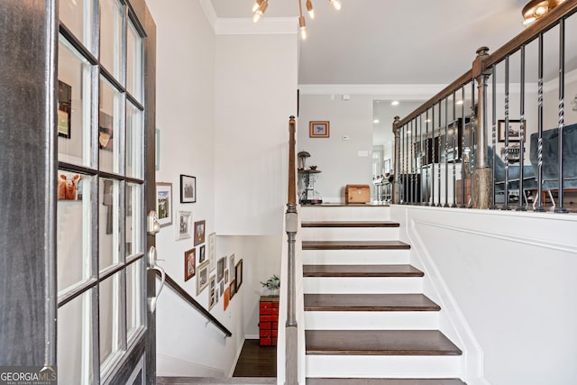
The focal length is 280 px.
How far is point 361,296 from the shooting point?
7.23 ft

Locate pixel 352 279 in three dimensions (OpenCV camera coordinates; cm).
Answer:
(51, 70, 226)

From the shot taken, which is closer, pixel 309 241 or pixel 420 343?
pixel 420 343

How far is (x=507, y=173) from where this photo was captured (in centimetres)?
156

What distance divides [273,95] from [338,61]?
78.9 inches

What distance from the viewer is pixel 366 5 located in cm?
341

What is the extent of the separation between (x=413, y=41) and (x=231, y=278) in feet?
14.9

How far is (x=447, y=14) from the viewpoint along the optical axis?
12.0 ft

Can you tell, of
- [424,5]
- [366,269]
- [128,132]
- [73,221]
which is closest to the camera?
[73,221]

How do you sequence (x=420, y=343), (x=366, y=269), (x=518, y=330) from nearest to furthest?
(x=518, y=330)
(x=420, y=343)
(x=366, y=269)

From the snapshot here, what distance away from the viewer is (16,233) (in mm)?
495

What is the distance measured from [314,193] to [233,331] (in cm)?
312

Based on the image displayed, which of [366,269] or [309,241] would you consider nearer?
[366,269]

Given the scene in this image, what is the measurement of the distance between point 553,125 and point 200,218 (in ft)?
23.9

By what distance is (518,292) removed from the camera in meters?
1.36

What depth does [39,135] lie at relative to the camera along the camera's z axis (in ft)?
1.72

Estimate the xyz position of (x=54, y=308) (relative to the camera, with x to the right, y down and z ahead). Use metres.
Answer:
(-0.46, 0.23, 0.55)

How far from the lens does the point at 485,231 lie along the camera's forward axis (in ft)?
5.14

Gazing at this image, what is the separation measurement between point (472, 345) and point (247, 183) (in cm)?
273

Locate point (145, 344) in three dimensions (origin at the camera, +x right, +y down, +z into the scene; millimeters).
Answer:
(-530, 565, 1046)

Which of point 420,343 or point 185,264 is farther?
point 185,264

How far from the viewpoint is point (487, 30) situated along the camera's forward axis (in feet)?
13.1

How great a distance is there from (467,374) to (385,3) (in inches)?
148
